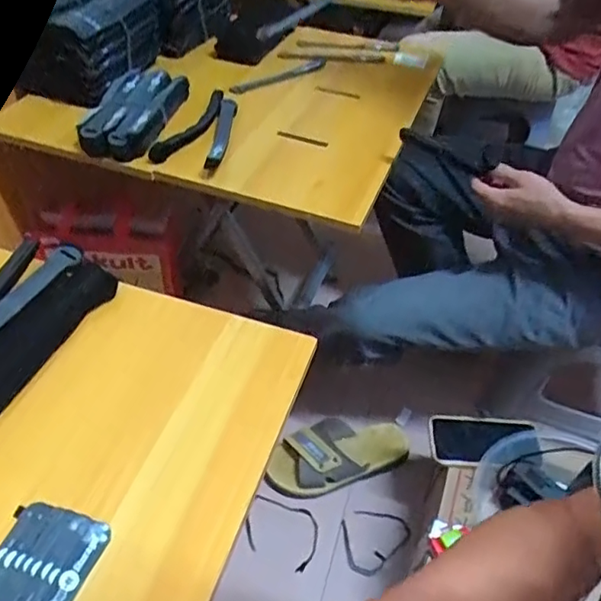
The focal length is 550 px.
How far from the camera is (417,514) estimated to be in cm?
94.4

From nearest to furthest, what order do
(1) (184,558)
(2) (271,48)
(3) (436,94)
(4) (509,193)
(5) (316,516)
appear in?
(1) (184,558), (4) (509,193), (5) (316,516), (2) (271,48), (3) (436,94)

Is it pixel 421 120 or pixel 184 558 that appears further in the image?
pixel 421 120

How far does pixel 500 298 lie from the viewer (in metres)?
0.855

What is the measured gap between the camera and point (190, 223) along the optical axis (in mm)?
1037

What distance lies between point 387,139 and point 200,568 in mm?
780

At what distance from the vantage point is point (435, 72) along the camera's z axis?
1.061 metres

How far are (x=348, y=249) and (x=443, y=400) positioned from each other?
384 mm

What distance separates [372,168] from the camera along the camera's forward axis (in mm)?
1024

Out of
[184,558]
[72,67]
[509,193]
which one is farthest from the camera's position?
[72,67]

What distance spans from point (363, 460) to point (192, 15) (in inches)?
33.32

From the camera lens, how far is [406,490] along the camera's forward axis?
96.4 centimetres

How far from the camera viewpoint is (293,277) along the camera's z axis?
4.274 ft

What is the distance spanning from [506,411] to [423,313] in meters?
0.300

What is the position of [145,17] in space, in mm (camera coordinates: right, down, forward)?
(-248, -453, 884)

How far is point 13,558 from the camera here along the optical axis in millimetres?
396

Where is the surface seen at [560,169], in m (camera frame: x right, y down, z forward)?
(0.394, -0.198, 0.842)

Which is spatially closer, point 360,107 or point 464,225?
point 360,107

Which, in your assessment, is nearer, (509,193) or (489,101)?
(509,193)

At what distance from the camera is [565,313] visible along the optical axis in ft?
2.514

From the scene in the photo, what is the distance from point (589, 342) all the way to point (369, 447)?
0.405 metres

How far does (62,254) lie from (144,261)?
0.439 metres

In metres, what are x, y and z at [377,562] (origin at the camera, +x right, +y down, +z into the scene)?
(0.124, 0.425, 0.893)
